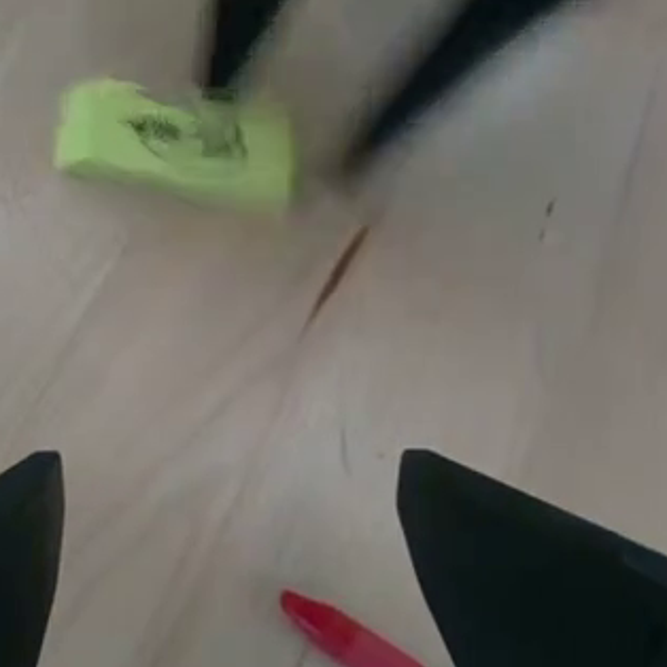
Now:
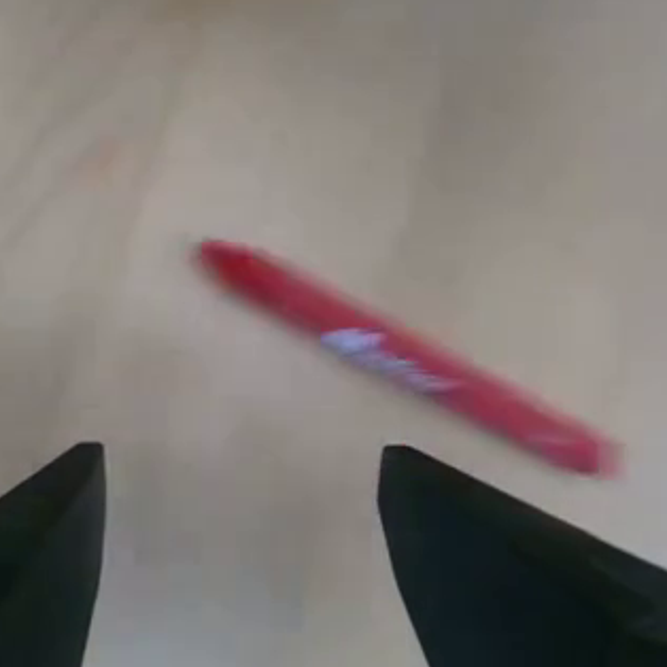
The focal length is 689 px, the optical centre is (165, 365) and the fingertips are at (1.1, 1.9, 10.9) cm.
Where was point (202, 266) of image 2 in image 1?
[283, 614]
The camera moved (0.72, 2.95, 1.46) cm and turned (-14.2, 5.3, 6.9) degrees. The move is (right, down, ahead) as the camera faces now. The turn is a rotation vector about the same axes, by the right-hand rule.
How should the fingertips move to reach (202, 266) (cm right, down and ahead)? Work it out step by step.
In image 1: (283, 614)
Lens distortion: small
Without the rotation = (283, 614) rotated by (14.2, -5.3, -6.9) degrees = (231, 421)
Parallax in y = 421 − 266 = 155 px
Pixels from centre = 421 − 365 = 56 px
Depth = (focal length × move down − pixels from centre × move ahead) ÷ parallax = (689 × 2.95 − 56 × 1.46) ÷ 155 = (2032.55 − 81.76) ÷ 155 = 1950.79 ÷ 155 = 12.6 cm
Right of the camera = (x − centre x) × depth ÷ focal length = (202 − 165) × 12.6 ÷ 689 = 0.7 cm
Down from the camera = (y − centre y) × depth ÷ focal length = (266 − 365) × 12.6 ÷ 689 = -1.8 cm
Offset = (right, down, depth) − fingertips = (0.7, -1.8, 12.6) − (1.1, 1.9, 10.9) = (-0.4, -3.7, 1.7) cm
Would closing now pinch that exact spot? no
